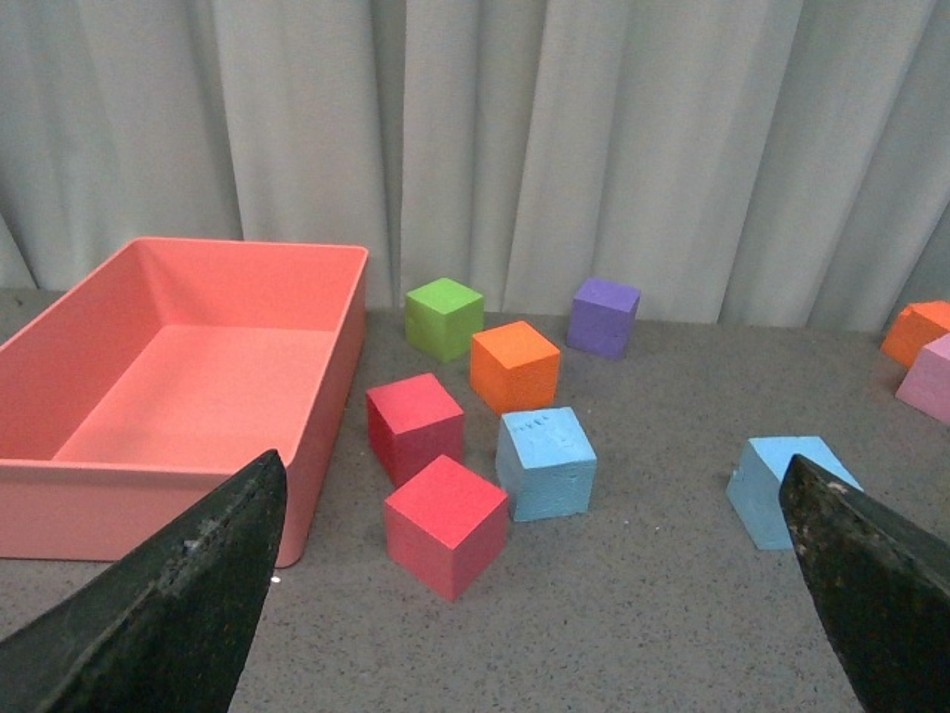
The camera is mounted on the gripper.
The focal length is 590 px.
the speckled blue block near [545, 461] offset left or right ... Right: 4cm
range to the speckled blue block near [545, 461] ... 43cm
